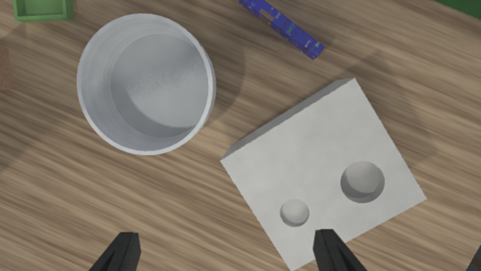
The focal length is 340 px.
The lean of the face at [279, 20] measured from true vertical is 89°.
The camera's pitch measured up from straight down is 9°.
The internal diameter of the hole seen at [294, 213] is 2 centimetres.
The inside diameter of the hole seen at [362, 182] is 3 centimetres.
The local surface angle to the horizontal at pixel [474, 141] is 0°.
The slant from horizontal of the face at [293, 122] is 1°.
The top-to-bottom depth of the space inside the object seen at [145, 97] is 4 centimetres.
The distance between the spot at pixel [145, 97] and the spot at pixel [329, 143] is 18 centimetres.
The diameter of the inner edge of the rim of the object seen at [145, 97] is 11 centimetres.
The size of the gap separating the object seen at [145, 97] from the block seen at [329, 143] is 3 centimetres.
